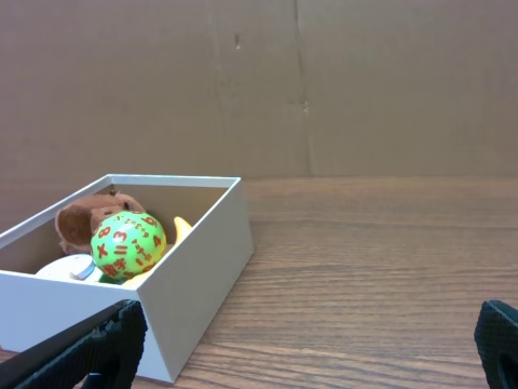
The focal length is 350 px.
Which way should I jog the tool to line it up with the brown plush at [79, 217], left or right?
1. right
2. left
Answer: 2.
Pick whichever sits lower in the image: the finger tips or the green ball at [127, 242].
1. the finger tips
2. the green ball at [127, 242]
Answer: 1.
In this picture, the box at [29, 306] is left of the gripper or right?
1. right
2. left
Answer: 2.
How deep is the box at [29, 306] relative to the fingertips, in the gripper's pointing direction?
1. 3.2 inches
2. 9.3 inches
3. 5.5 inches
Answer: 3.
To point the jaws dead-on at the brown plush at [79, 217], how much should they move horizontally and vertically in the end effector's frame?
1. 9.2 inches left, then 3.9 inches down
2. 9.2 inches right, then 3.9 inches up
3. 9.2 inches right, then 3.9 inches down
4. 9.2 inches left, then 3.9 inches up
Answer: 1.
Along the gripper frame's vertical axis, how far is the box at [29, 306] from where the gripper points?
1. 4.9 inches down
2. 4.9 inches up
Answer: 1.
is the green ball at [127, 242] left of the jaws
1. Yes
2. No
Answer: 1.
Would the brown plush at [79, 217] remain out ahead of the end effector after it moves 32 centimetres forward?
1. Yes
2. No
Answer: 2.
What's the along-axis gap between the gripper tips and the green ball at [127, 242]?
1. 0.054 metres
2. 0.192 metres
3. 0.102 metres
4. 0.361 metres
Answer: 2.
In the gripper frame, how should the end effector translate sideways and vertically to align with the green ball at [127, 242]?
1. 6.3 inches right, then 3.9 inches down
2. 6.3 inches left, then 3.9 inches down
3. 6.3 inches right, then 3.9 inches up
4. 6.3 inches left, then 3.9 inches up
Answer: 2.
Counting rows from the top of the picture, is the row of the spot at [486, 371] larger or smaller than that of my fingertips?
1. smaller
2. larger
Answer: 2.
